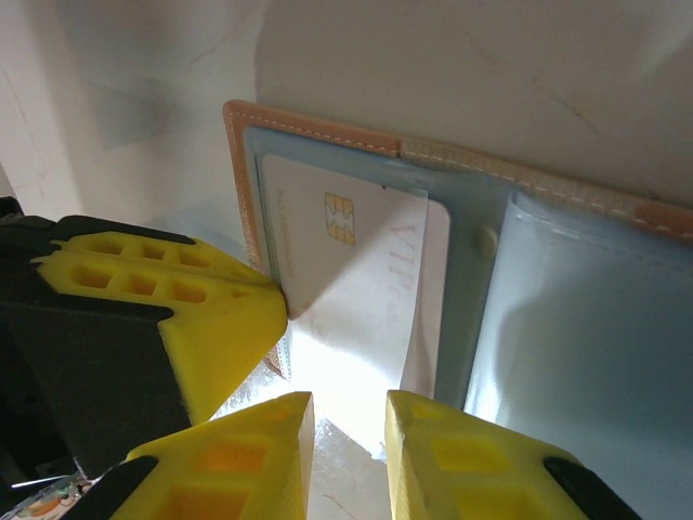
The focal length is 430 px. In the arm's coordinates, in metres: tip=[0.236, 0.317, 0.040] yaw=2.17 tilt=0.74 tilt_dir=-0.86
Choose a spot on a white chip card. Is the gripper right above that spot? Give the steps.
White chip card: pixel (352, 260)
Going straight down, the gripper lands at: (406, 362)
Offset right in the image ≈ -0.018 m
Offset up in the image ≈ 0.023 m
Image right, in the arm's axes = (cos(yaw), sin(yaw)) = (cos(2.17), sin(2.17)) = (-0.564, 0.826)
Image up, in the arm's axes = (-sin(yaw), cos(yaw)) = (-0.826, -0.564)
Move = offset right × image right + offset up × image up = -0.018 × (-0.564, 0.826) + 0.023 × (-0.826, -0.564) = (-0.009, -0.028) m
Target = tip + move = (0.236, 0.317) + (-0.009, -0.028) = (0.227, 0.289) m
Distance to move = √((-0.009)² + (-0.028)²) = 0.029 m
Lined up (within 0.02 m)? 0.029 ≥ 0.02, so no
